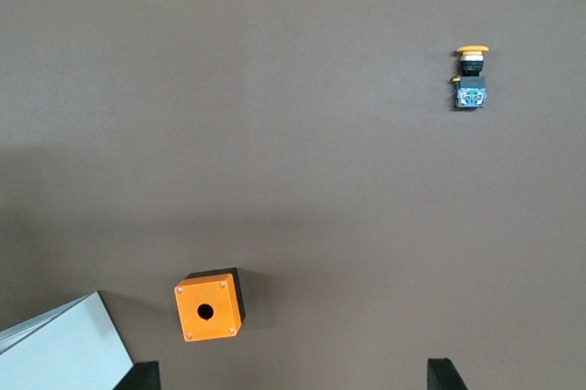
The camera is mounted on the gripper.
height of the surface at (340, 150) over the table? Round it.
Roughly 0 cm.
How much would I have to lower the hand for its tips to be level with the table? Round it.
Roughly 47 cm.
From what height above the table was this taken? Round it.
Roughly 62 cm.
